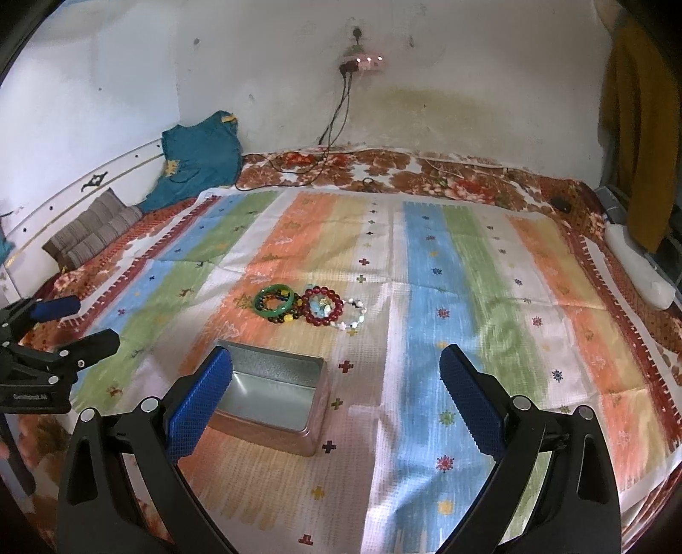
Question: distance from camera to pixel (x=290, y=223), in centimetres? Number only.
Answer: 63.9

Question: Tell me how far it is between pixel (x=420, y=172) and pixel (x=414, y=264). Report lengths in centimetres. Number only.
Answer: 53.2

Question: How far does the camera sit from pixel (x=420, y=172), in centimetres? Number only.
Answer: 86.3

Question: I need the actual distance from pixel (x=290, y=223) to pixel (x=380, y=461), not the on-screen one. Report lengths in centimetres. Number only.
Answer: 55.7

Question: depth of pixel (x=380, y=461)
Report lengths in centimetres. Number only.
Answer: 21.6

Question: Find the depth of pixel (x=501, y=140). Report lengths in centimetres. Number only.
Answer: 81.3

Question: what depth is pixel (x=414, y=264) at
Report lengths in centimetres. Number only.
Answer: 49.7

